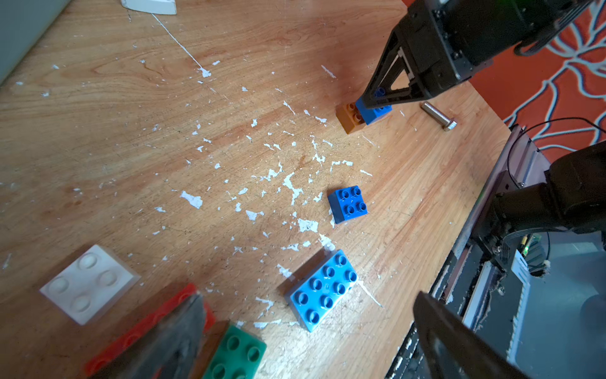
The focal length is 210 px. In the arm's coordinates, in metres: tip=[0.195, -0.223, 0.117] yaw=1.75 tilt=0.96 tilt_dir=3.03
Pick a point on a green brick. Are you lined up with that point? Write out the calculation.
Green brick: at (240, 350)
Spot straight below the gripper: (261, 296)
Offset right in the picture ≈ -0.016 m
Offset up in the picture ≈ -0.031 m
Picture right, in the arm's axes = (cos(yaw), sin(yaw)) = (cos(1.75), sin(1.75)) = (-0.178, 0.984)
Picture up, in the arm's axes = (-sin(yaw), cos(yaw)) = (-0.984, -0.178)
Move = offset right * picture right + offset up * picture up = -0.016 * (-0.178, 0.984) + (-0.031) * (-0.984, -0.178) = (0.033, -0.010) m
New position = tip + move = (0.195, -0.223) + (0.033, -0.010) = (0.228, -0.233) m
Length of the move = sqrt(0.033^2 + (-0.010)^2) = 0.034 m
Lined up (within 0.02 m)? 0.034 >= 0.02, so no
